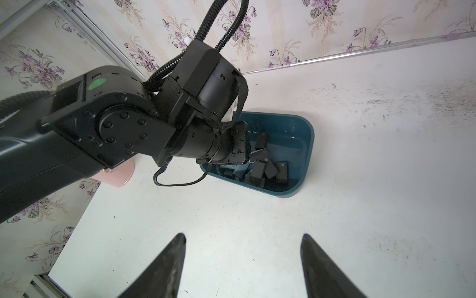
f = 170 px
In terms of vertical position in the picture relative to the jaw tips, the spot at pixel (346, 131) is further up.
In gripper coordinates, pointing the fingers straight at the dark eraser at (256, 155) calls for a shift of 3.6 centimetres right and 9.3 centimetres down.
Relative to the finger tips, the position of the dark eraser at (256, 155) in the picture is higher.
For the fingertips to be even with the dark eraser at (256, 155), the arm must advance 26.4 centimetres.
